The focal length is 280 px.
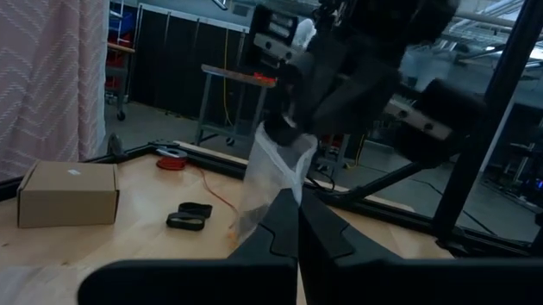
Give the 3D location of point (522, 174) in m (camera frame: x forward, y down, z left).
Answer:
(4.367, 0.349, -3.977)

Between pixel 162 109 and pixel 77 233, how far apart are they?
4.908 meters

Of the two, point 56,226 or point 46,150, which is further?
point 46,150

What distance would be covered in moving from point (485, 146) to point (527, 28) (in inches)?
8.99

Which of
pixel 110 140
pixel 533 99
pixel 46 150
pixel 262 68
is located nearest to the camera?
pixel 262 68

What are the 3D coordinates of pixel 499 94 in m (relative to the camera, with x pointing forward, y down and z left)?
(0.550, -0.116, -0.454)

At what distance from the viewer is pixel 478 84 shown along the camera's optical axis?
452.8cm

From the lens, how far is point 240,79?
277.2 cm

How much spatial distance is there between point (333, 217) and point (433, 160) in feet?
0.568

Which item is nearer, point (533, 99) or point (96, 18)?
point (96, 18)

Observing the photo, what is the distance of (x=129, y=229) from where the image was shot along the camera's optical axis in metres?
0.382

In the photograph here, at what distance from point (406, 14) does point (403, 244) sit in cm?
47.7

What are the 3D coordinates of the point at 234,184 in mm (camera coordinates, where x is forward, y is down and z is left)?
(637, 74, 84)

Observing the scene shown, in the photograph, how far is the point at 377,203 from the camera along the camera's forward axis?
2.233 feet

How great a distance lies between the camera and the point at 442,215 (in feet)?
2.015

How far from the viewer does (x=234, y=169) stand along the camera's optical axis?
27.01 inches

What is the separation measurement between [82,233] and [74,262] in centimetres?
5.7

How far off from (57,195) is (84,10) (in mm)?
1109

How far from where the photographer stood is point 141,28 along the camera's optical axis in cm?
474.8

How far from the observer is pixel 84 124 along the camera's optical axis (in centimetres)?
123.2

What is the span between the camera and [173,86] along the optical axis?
4761 millimetres

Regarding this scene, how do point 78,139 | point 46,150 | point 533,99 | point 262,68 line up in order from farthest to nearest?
1. point 533,99
2. point 78,139
3. point 46,150
4. point 262,68

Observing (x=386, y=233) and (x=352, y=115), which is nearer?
(x=352, y=115)
